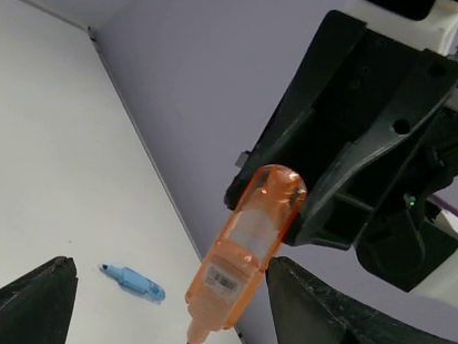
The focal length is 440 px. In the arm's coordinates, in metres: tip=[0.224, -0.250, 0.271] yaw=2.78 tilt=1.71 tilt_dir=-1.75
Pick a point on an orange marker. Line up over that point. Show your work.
Orange marker: at (230, 276)
Where the gripper would land: left of the picture
Error right in the picture: about 0.033 m
Error up in the picture: about 0.017 m
Picture right, in the arm's axes = (cos(yaw), sin(yaw)) = (cos(2.78), sin(2.78)) = (-0.935, 0.354)
Picture up, in the arm's axes = (-sin(yaw), cos(yaw)) = (-0.354, -0.935)
Move = error right * picture right + error up * picture up = 0.033 * (-0.935, 0.354) + 0.017 * (-0.354, -0.935) = (-0.037, -0.004) m
Target = tip + move = (0.224, -0.250) + (-0.037, -0.004) = (0.187, -0.254) m
Length of the move = sqrt((-0.037)^2 + (-0.004)^2) = 0.037 m
Lined up before moving (within 0.02 m)? 0.037 >= 0.02, so no
